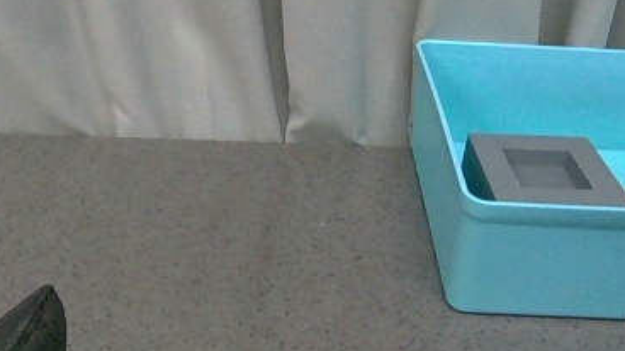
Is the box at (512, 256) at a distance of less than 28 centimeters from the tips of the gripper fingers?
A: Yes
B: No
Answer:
B
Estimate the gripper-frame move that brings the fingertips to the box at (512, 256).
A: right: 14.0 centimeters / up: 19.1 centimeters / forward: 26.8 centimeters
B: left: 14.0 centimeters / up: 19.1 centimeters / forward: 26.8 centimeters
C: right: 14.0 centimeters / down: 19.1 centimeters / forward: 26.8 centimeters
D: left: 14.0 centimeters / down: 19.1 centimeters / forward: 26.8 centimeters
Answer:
C
